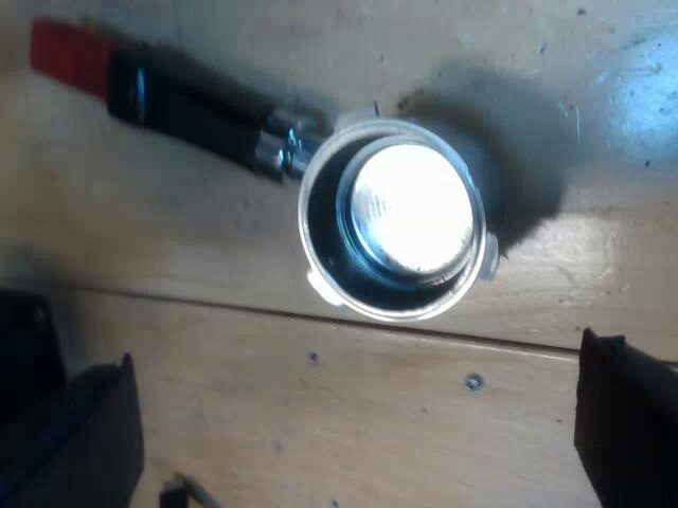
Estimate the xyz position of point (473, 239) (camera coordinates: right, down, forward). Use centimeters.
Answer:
(3.6, -0.7, 18.6)

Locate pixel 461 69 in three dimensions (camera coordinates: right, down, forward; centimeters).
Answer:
(3.6, -6.2, 20.5)

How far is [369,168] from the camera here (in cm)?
20.1

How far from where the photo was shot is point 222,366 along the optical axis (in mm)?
301

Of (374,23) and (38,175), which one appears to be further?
(38,175)

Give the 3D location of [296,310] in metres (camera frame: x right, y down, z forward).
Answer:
(-0.022, 0.019, 0.268)

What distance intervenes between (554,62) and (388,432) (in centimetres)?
15.1

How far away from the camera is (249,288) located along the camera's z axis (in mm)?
279

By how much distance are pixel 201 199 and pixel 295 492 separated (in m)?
0.139

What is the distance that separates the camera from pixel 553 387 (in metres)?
0.218

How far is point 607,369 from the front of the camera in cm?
9.7

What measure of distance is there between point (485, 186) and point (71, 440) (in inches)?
6.28

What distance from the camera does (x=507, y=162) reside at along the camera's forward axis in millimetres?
206

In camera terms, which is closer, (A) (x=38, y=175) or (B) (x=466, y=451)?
(B) (x=466, y=451)

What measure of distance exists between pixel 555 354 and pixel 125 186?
0.203m

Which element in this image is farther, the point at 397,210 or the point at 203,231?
the point at 203,231

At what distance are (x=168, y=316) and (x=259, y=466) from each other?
0.271ft

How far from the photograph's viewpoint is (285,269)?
266 millimetres

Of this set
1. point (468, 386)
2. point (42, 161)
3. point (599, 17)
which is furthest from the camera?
point (42, 161)

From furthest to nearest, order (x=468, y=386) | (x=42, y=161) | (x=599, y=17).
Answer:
(x=42, y=161) → (x=468, y=386) → (x=599, y=17)

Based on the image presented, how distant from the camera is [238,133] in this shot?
230mm

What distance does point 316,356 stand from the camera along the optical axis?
26.9 cm

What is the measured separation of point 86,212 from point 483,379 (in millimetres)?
210
